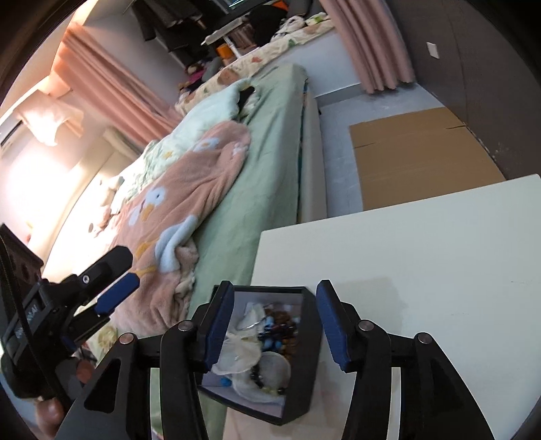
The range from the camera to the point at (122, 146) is 166 cm.
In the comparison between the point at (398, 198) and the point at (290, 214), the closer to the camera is the point at (290, 214).
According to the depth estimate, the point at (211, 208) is 41 cm from the camera.
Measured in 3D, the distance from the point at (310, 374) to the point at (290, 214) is 32 cm.
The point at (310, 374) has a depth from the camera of 15 cm.
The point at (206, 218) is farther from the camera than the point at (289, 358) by 26 cm.
